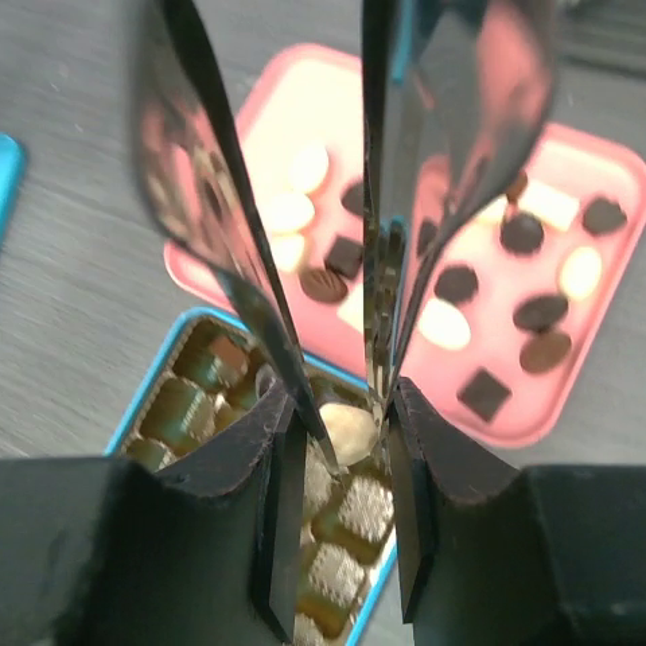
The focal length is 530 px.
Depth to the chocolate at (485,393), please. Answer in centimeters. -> about 33 cm
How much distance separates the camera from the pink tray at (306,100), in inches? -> about 17 in
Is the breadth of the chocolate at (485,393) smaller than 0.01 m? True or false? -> false
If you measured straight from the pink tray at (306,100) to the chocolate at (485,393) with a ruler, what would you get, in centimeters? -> about 27 cm
